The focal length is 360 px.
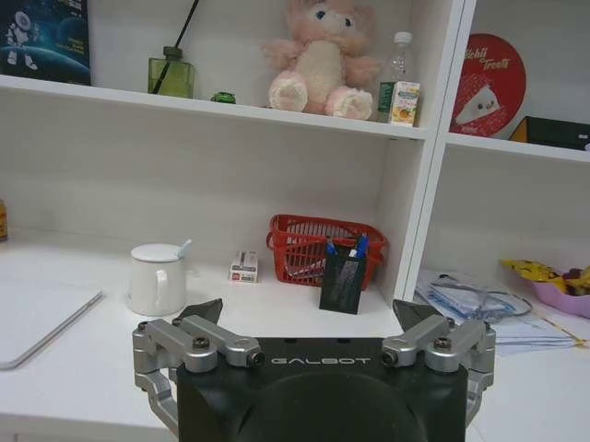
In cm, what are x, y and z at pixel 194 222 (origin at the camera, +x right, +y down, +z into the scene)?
(-24.2, -0.3, 91.0)

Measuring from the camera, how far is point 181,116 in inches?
33.51

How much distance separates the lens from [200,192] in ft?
2.930

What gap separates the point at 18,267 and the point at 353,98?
0.707 meters

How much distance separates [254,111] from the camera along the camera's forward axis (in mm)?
617

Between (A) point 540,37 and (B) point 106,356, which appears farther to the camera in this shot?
(A) point 540,37

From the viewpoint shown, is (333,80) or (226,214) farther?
(226,214)

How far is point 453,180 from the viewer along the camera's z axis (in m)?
0.895

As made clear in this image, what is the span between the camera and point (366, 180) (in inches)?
34.99

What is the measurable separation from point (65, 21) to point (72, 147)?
27.4 centimetres

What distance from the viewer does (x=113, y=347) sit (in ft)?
1.582

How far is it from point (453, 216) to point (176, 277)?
2.276 feet

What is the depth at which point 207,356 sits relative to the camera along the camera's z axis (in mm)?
127

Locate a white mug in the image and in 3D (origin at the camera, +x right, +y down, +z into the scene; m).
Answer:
(156,279), at (-0.209, 0.087, 0.558)

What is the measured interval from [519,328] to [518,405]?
0.231 metres

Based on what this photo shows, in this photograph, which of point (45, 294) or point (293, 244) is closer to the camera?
point (45, 294)

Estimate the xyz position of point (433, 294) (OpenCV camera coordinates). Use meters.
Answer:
(0.291, 0.144, 0.733)

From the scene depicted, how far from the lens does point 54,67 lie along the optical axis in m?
0.732
